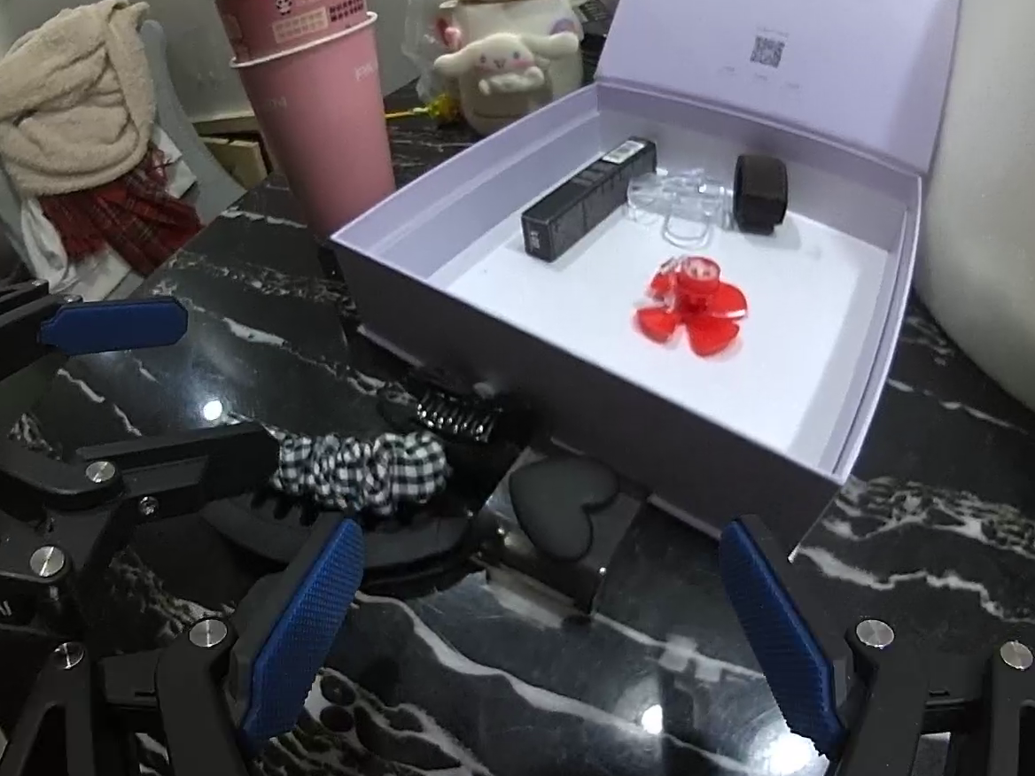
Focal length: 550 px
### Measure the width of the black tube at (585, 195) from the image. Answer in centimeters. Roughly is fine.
3 cm

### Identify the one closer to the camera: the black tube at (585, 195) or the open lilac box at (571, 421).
the open lilac box

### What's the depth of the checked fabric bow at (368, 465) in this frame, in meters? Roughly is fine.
0.17 m

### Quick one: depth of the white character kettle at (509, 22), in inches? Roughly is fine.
12 in

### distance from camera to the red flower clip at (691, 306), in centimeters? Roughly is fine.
24 cm

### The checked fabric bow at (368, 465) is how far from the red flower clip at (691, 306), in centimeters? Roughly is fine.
15 cm

